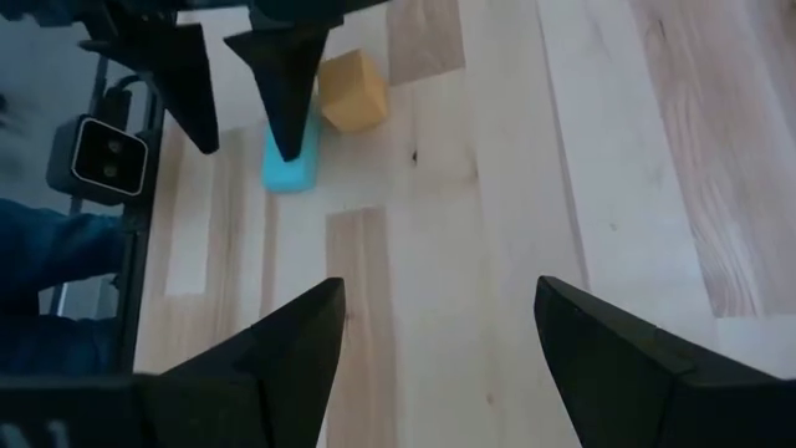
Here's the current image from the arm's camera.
What three-part shift, in the hand's frame, reaches the orange block at column 348, row 91? (in cm) Answer: 4.1 cm to the left, 4.8 cm up and 13.1 cm forward
